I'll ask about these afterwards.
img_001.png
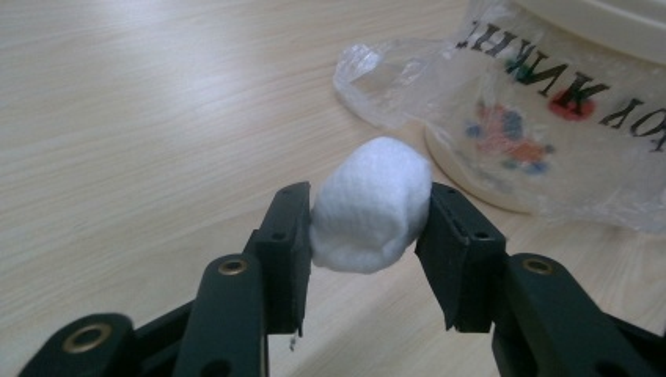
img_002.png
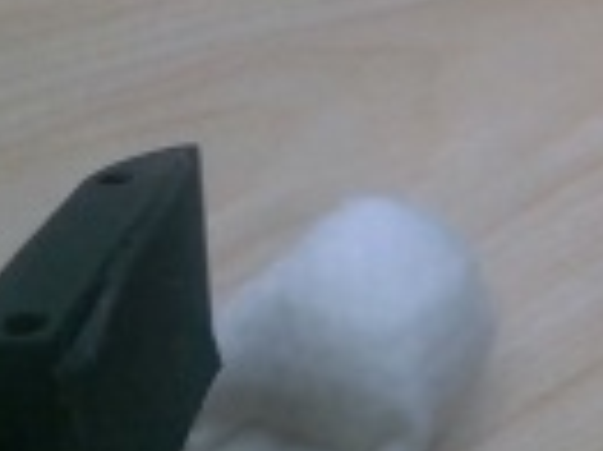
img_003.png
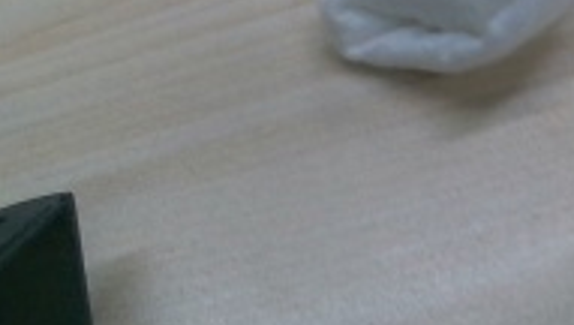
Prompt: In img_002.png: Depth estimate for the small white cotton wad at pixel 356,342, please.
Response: 0.123 meters.

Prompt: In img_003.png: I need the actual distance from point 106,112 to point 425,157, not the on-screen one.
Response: 0.056 meters.

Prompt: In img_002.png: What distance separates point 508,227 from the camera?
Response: 0.165 meters.

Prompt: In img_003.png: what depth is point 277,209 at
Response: 0.106 meters.

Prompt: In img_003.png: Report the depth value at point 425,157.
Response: 0.109 meters.

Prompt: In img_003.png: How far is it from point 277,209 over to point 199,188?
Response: 0.014 meters.

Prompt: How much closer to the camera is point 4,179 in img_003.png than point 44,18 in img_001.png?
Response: 0.190 meters.

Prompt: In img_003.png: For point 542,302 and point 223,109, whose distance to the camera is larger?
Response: Point 223,109.

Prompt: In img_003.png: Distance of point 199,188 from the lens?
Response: 0.109 meters.

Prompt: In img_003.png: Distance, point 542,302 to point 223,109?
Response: 0.062 meters.

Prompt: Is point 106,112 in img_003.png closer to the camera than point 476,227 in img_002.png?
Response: Yep.

